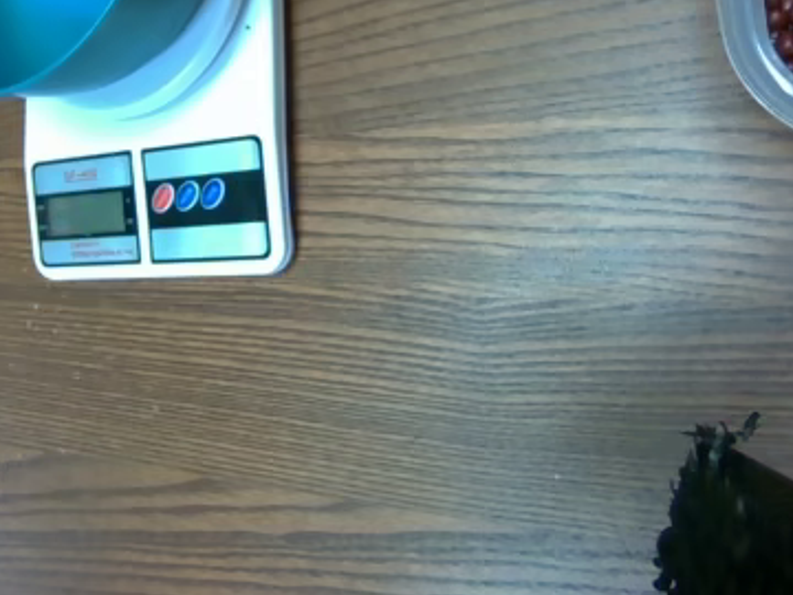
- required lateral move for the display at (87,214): left
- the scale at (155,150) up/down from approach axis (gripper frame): down: 44 millimetres
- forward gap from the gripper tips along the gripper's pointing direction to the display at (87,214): 257 millimetres
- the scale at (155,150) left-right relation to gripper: left
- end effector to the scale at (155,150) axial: 252 millimetres
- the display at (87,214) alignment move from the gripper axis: left: 129 millimetres, down: 81 millimetres
